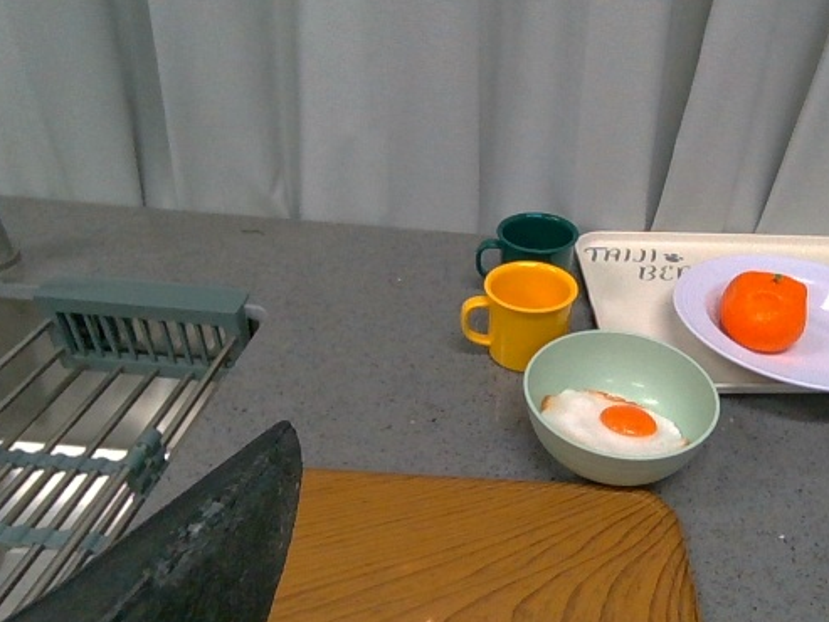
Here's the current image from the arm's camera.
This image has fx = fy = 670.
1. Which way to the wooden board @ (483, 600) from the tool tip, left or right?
left
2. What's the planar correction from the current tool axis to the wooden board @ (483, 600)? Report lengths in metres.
left: 0.026 metres, down: 0.251 metres
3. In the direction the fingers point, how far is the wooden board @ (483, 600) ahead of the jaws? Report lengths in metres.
0.165 metres
